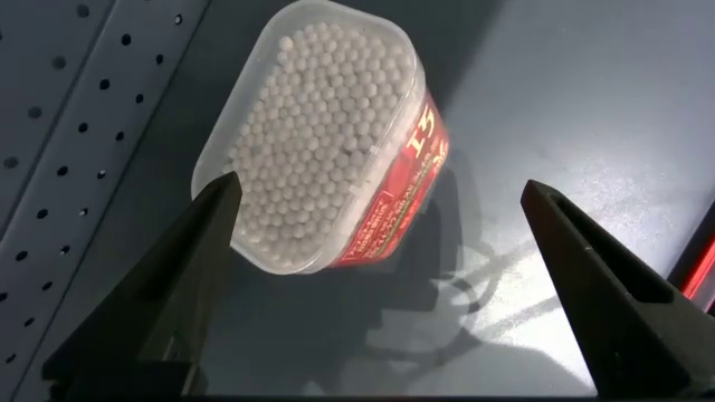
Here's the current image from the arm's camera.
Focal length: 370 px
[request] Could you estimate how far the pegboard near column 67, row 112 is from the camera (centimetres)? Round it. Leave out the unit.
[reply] 17
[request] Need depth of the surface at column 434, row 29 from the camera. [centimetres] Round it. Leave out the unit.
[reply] 17
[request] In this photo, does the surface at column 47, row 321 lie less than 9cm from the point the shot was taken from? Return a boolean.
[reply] False
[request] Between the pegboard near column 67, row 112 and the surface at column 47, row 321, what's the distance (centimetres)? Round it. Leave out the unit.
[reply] 11
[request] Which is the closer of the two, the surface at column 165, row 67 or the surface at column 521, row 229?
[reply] surface at column 521, row 229
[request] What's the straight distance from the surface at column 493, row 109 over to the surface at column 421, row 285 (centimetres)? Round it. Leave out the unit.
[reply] 8
